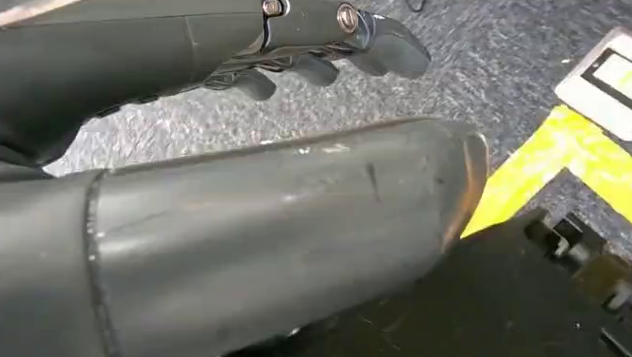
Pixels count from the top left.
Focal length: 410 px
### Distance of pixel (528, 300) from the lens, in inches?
5.6 inches

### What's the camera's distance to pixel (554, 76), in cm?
60.4 centimetres

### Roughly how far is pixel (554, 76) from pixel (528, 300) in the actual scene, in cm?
58.1 centimetres

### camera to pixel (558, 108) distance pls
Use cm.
60.1 centimetres

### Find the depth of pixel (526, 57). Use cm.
62.8 centimetres

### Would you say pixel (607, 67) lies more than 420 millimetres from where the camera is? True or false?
true

